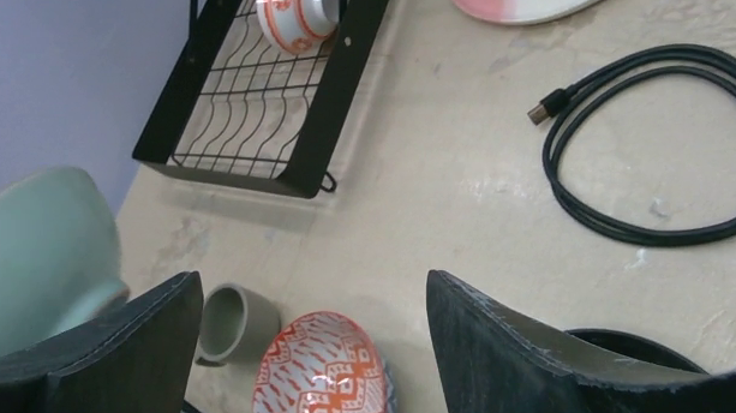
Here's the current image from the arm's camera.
Suppose a robot must pull the bowl at (4, 264), not push it, so it ends up further off-centre in the image. Which side of the bowl at (4, 264) should the gripper hold, left or right? left
Of left or right, which half of the picture contains the bowl at (4, 264)? left
